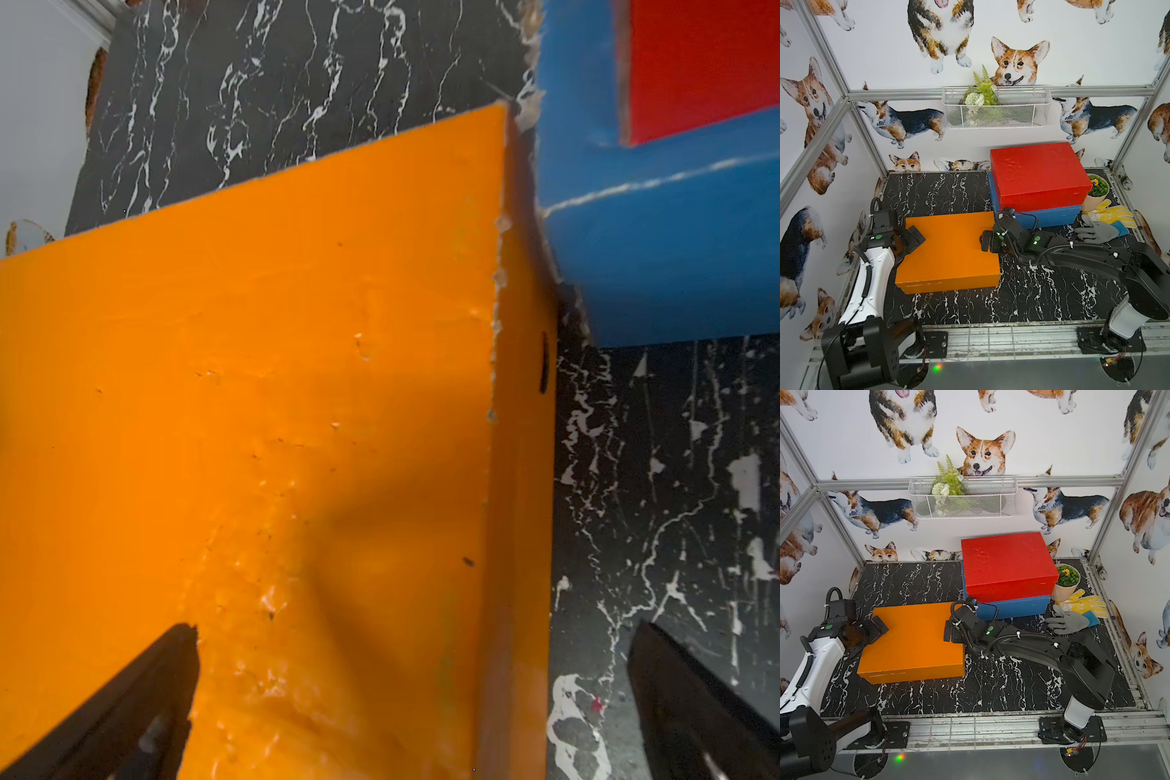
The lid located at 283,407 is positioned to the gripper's left.
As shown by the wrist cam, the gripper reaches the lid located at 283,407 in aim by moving up.
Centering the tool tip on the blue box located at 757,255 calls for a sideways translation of 9.1 centimetres right.
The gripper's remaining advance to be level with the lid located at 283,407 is 5.2 centimetres.
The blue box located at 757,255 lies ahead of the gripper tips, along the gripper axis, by 5.9 centimetres.
